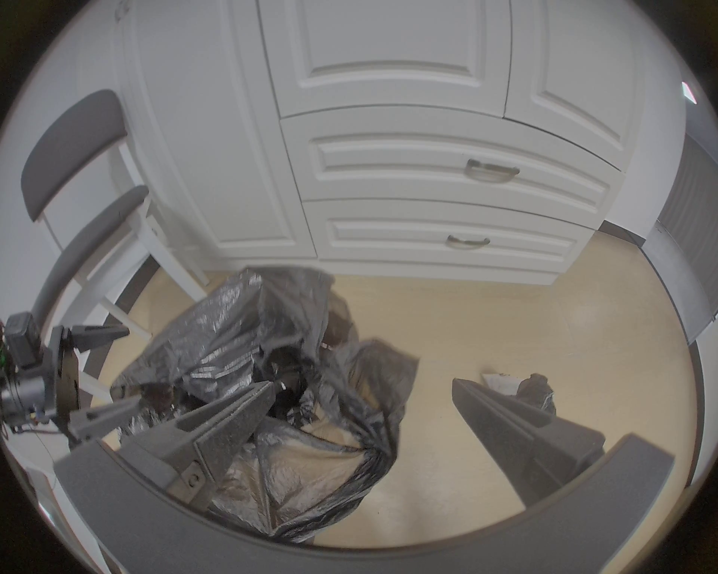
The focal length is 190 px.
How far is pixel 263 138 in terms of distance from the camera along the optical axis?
29.8 cm

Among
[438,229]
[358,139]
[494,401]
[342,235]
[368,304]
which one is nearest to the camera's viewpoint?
[494,401]

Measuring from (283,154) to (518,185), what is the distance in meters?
0.485

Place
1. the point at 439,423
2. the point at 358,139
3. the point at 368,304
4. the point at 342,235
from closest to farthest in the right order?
the point at 358,139 < the point at 439,423 < the point at 342,235 < the point at 368,304

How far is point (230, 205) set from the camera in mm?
428

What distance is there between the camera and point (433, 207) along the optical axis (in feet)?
1.258

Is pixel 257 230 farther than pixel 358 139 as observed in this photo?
Yes

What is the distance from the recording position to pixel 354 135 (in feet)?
0.949

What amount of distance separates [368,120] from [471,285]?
0.517 m

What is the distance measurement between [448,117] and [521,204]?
0.245 metres

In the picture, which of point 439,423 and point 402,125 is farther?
point 439,423

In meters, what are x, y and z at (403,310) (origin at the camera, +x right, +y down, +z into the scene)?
(0.122, 0.063, 0.517)

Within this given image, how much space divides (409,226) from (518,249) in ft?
1.031

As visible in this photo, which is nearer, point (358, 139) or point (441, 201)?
point (358, 139)

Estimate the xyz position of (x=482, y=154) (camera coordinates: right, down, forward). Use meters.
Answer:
(0.227, -0.245, 0.274)

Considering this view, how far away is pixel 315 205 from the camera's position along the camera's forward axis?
416 mm

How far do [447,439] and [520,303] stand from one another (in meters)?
0.450

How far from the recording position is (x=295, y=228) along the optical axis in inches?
18.73

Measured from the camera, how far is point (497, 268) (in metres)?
0.498

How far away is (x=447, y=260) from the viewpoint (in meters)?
0.496

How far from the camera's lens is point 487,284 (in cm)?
54.6

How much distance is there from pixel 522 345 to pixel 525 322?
8.1 centimetres

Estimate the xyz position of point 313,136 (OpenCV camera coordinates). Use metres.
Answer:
(-0.084, -0.277, 0.295)
